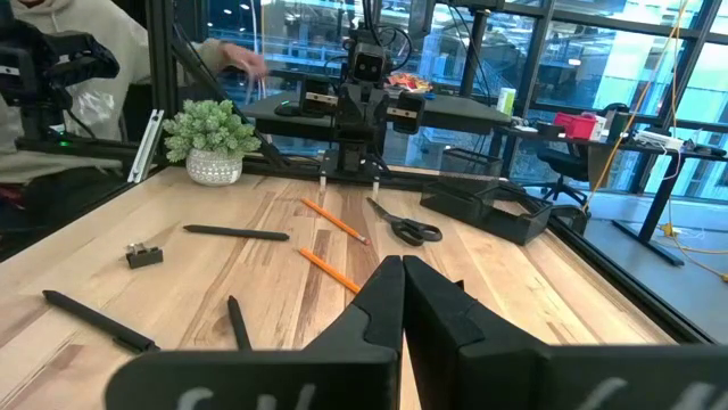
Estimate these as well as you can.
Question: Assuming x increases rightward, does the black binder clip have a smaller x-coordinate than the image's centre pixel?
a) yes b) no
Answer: a

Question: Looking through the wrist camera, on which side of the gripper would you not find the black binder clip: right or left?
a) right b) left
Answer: a

